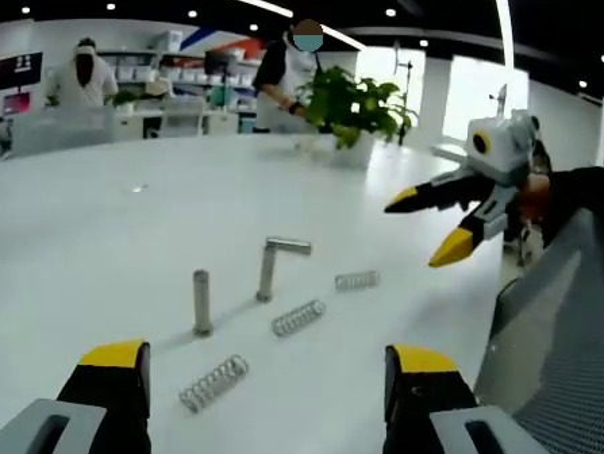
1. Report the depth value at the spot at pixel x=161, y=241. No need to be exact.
approx. 33 cm
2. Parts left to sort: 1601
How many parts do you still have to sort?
I have 1601 parts left to sort.
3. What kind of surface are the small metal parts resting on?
They are on a smooth white tabletop.
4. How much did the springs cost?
I can't tell from the photo.
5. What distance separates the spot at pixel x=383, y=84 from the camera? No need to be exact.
approx. 77 cm
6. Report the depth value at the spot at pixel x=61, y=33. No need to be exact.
approx. 230 cm
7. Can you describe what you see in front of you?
A few metal pins and coiled springs are spread out on a white table, with black and yellow gripper fingertips at the bottom of the view. Another gripper with yellow tips reaches in from the right. Behind the table are a leafy green plant, some people and shelves in a bright room.
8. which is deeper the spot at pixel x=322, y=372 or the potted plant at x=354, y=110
the potted plant at x=354, y=110
